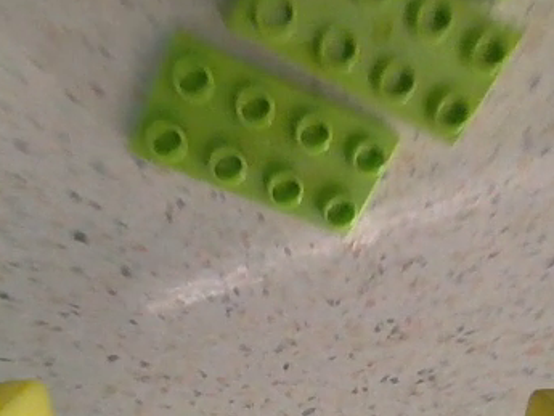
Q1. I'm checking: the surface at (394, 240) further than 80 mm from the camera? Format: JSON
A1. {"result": true}

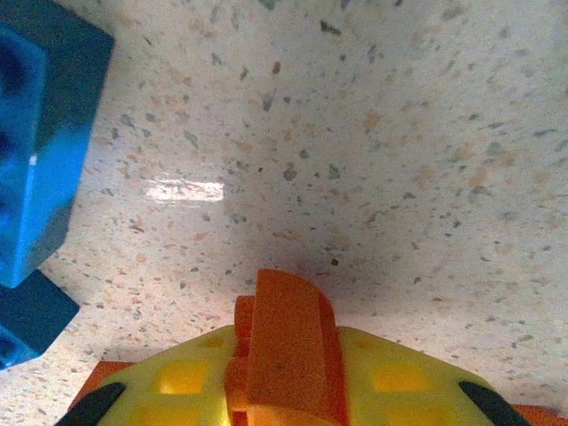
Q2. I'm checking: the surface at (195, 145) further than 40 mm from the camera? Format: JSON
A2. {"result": true}

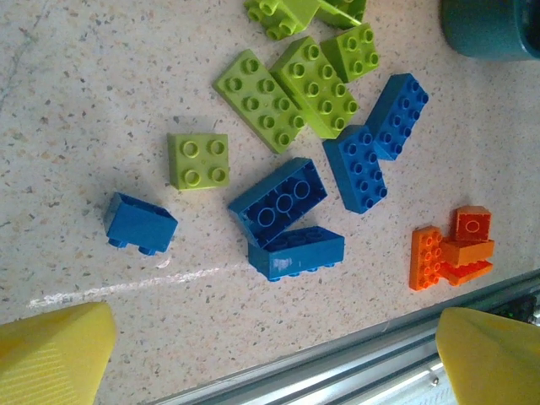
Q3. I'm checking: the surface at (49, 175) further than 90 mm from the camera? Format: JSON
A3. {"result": true}

